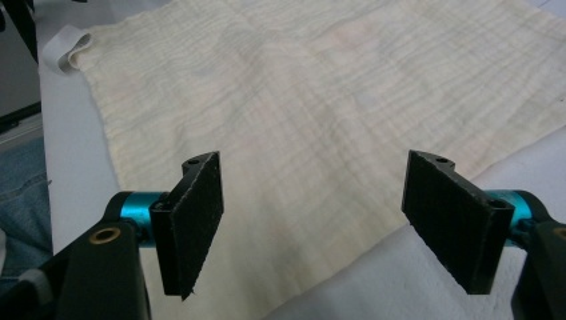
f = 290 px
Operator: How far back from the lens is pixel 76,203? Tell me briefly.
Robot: Approximately 163 mm.
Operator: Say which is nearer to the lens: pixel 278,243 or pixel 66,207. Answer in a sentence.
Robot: Pixel 278,243 is the nearer one.
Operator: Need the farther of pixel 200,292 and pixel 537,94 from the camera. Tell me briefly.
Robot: Farther: pixel 537,94
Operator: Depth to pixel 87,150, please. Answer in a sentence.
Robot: The camera is 186 mm from pixel 87,150.
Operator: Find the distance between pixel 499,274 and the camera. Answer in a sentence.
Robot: That's 112 mm.
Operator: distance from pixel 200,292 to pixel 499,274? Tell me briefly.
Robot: approx 121 mm
